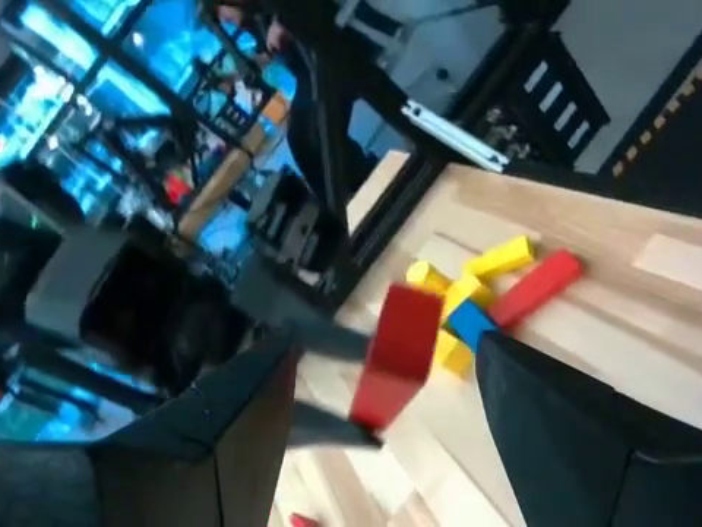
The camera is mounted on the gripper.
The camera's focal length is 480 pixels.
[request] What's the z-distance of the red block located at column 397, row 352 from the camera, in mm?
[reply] It's roughly 124 mm from the lens.
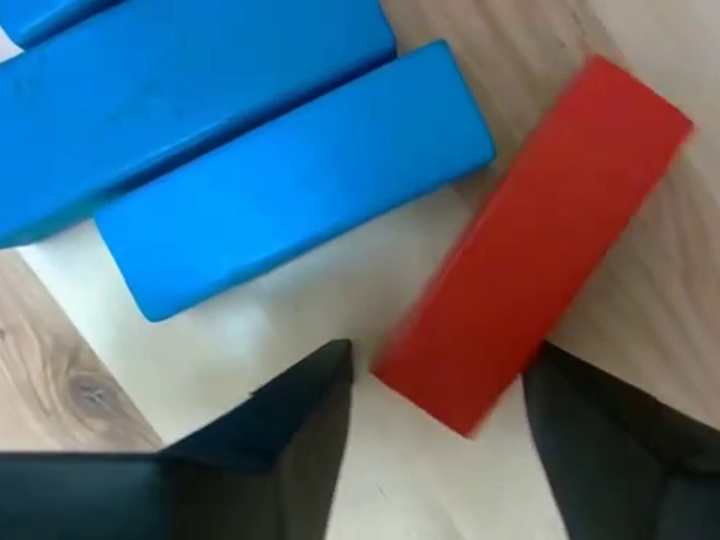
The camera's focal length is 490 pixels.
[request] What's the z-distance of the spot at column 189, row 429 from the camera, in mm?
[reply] It's roughly 113 mm from the lens.
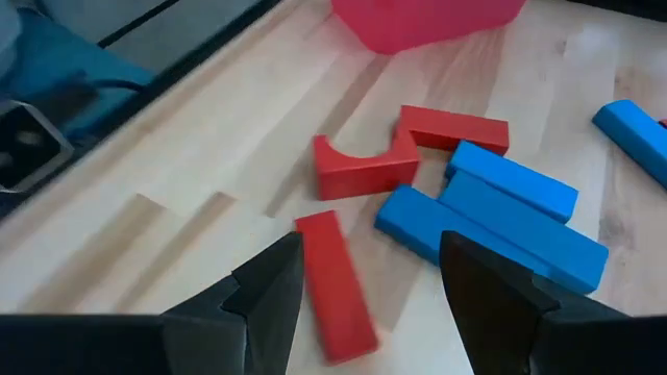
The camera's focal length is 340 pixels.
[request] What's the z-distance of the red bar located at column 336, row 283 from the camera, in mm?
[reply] It's roughly 166 mm from the lens.
